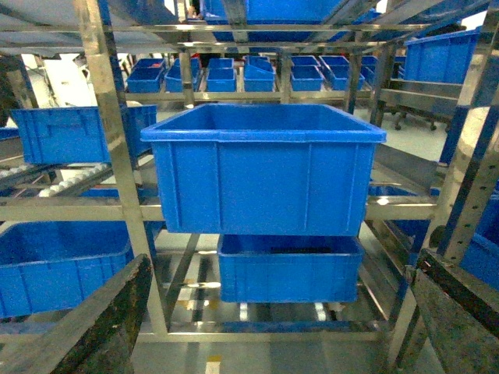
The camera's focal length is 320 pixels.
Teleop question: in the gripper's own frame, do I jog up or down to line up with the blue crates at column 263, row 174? down
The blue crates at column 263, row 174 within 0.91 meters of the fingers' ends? yes
